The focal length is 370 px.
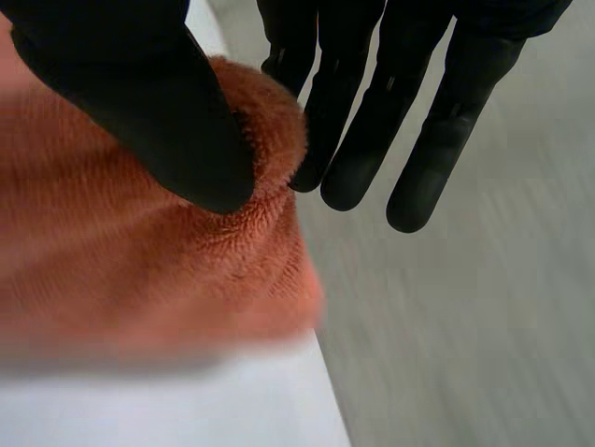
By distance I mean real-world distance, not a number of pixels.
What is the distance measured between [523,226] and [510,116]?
178mm

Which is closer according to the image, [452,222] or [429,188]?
[429,188]

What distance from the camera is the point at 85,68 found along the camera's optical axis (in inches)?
2.27

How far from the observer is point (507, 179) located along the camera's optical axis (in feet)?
1.844

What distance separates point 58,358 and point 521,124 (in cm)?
64.7

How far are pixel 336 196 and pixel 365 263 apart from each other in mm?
488

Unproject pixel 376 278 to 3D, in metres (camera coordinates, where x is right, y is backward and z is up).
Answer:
(0.129, -0.600, -0.089)

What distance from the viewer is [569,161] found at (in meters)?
0.538

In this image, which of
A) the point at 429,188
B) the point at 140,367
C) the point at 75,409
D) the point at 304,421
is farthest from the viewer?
the point at 304,421

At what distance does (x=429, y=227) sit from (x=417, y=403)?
0.868ft

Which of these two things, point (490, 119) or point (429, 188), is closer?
point (429, 188)

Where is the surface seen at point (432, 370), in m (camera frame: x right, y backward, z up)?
(0.201, -0.546, -0.218)

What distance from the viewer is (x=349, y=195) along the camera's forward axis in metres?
0.138

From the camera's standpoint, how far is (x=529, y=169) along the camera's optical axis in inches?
21.80

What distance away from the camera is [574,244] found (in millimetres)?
515

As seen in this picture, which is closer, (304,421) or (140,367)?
(140,367)

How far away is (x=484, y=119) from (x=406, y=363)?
40.5 centimetres

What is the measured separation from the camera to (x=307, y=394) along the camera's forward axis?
0.483 meters

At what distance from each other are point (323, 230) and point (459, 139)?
1.727 feet

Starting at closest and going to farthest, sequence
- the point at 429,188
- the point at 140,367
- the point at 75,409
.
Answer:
1. the point at 429,188
2. the point at 75,409
3. the point at 140,367

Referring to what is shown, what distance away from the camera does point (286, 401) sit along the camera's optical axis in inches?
16.31

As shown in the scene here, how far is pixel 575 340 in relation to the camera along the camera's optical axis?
19.47 inches

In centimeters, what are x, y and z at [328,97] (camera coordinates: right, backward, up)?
(1.1, -13.7, 4.7)
